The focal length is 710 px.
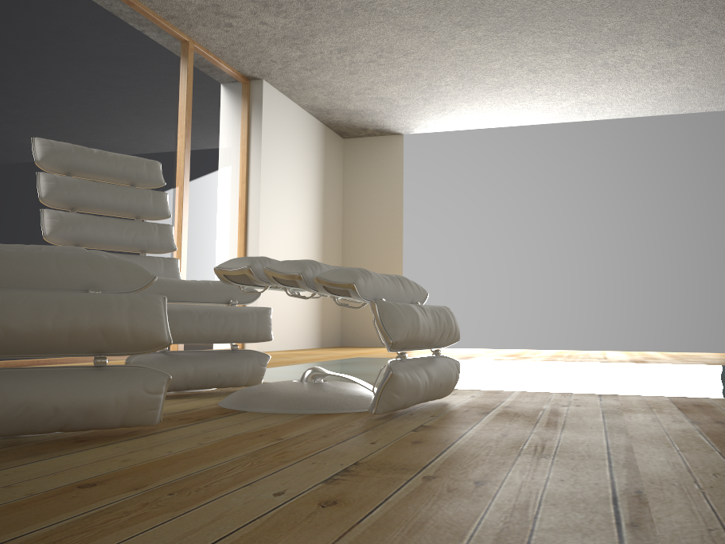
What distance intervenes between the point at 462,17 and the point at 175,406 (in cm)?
393

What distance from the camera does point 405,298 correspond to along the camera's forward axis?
214cm

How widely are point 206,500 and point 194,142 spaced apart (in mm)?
4918

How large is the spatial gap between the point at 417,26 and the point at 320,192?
2.77 metres

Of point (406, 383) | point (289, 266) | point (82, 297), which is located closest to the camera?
point (82, 297)

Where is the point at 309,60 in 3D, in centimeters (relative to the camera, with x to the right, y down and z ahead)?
(-45, -177, 589)

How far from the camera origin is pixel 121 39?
15.5 ft

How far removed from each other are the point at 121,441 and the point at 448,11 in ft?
14.0

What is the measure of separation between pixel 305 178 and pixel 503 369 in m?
3.91

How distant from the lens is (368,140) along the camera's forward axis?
825 cm

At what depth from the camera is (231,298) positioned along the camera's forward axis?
2.55 m

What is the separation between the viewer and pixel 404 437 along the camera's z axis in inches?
58.8

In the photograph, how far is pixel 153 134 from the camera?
16.6 ft

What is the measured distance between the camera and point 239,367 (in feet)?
8.09

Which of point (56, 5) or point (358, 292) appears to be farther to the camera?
point (56, 5)

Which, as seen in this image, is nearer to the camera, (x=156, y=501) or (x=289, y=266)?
(x=156, y=501)

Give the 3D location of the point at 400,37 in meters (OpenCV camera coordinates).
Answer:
(0.29, -1.80, 5.40)

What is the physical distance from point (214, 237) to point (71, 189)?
3.04 metres

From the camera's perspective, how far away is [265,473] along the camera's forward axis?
3.70 feet

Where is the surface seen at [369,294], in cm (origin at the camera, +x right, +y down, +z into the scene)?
(2, 6, 190)

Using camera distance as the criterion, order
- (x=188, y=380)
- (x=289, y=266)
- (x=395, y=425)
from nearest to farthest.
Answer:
1. (x=395, y=425)
2. (x=289, y=266)
3. (x=188, y=380)

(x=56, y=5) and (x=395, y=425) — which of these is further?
(x=56, y=5)

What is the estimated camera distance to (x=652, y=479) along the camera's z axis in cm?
109
